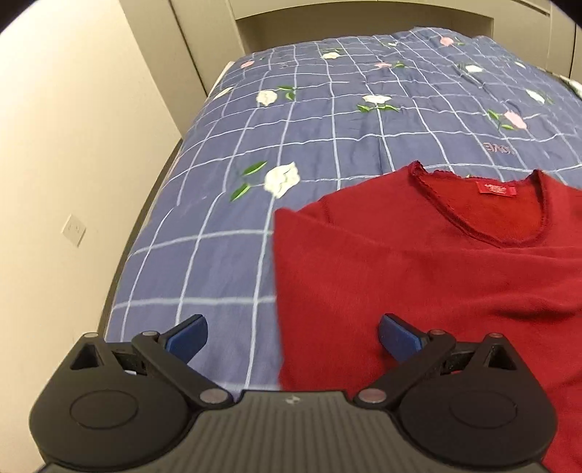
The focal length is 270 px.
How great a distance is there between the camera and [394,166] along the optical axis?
26.9 centimetres

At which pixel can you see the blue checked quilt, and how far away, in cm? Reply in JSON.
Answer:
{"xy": [309, 145], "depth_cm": 31.4}

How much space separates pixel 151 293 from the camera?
0.758 ft

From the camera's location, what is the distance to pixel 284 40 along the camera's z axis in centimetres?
115.2

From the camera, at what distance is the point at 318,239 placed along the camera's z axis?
0.198m

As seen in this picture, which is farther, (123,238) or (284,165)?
(123,238)

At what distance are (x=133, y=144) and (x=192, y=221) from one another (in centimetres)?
112.6

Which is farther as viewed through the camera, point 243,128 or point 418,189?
point 243,128

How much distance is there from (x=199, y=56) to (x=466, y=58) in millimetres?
1219

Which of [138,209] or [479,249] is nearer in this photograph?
[479,249]

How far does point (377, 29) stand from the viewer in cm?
103.6

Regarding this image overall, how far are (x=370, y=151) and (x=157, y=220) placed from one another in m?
0.268

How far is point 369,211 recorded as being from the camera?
0.222 meters

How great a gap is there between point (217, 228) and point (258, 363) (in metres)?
0.141

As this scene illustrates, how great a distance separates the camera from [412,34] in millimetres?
583

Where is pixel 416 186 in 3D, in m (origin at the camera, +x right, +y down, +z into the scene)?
(0.113, -0.060, 0.225)

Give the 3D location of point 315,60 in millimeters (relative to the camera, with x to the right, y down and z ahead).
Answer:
(52, -455, 524)

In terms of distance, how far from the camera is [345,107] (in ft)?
1.175
